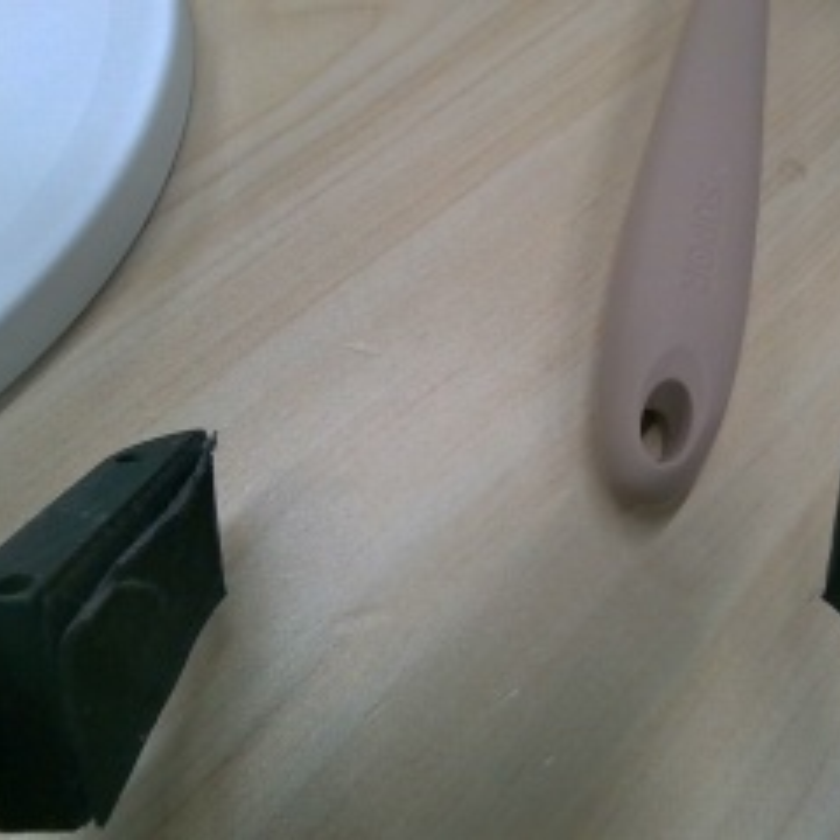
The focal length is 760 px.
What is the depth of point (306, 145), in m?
0.145
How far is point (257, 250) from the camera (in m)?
0.134
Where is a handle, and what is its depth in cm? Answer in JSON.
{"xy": [684, 253], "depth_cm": 13.4}
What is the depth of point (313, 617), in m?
0.110
